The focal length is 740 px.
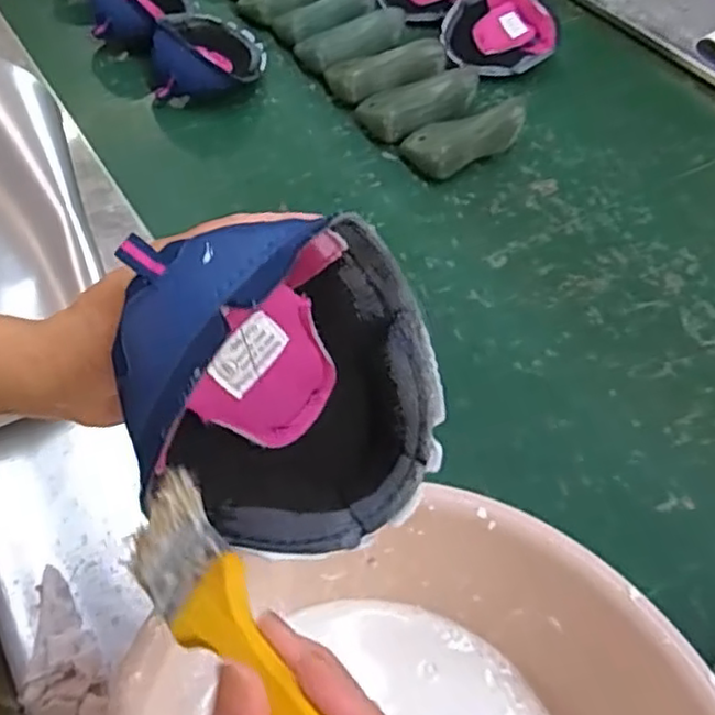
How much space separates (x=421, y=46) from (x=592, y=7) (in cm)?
36.9

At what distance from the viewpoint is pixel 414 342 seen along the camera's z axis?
335 millimetres

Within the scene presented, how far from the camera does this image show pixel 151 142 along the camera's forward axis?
2.761 ft

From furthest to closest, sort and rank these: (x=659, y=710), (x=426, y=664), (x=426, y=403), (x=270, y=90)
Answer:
1. (x=270, y=90)
2. (x=426, y=664)
3. (x=659, y=710)
4. (x=426, y=403)

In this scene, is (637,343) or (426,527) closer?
(426,527)

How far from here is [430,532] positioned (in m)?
0.466

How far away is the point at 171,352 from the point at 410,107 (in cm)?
66.5

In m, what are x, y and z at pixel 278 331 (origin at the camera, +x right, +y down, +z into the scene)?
(-0.034, -0.011, 0.305)

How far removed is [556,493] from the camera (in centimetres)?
65.5

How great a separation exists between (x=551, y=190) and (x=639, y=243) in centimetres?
10.8

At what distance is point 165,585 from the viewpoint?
28.3 cm

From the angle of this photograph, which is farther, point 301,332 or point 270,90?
point 270,90

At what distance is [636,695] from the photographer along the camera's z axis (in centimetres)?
45.4

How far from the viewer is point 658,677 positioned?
0.438 metres

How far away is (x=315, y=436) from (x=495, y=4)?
2.825ft

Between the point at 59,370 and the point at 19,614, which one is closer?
the point at 59,370

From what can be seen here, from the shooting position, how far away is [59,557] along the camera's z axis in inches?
19.58

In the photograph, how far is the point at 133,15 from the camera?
850 mm

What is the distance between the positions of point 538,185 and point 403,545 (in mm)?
549

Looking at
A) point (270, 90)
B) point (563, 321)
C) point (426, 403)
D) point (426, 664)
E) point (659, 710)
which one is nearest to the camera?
point (426, 403)

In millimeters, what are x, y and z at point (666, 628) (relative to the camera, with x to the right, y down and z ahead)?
(154, 136, 440)

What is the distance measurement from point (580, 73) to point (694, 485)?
0.599m

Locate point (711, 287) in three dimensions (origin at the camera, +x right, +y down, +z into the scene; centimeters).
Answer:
(35.3, -7.8, 83.5)
